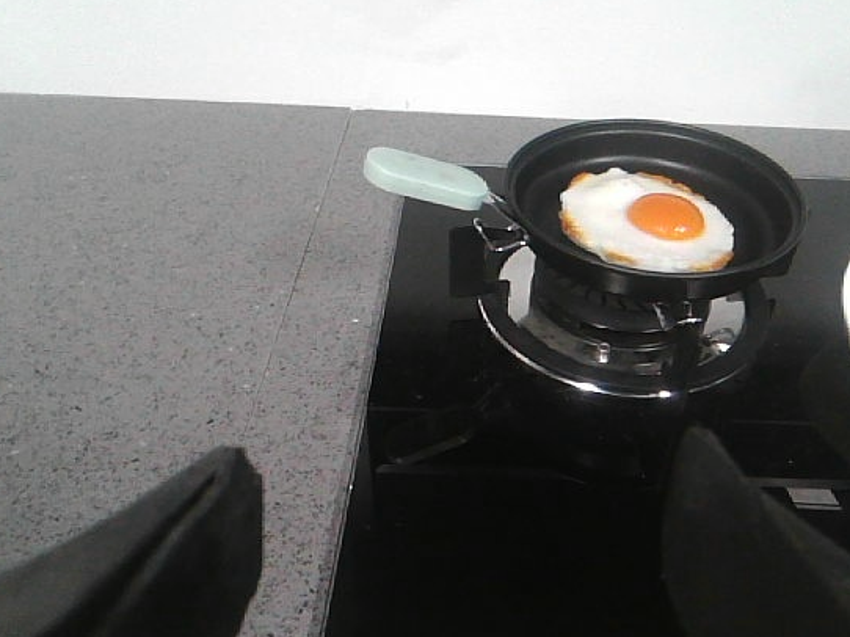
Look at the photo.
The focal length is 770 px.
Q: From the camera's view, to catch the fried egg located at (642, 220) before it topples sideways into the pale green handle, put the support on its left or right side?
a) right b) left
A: b) left
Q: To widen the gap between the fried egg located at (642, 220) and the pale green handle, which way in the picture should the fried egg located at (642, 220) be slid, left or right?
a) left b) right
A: b) right
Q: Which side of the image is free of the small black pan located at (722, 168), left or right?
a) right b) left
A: b) left
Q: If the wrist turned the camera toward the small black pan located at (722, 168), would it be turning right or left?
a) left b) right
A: b) right
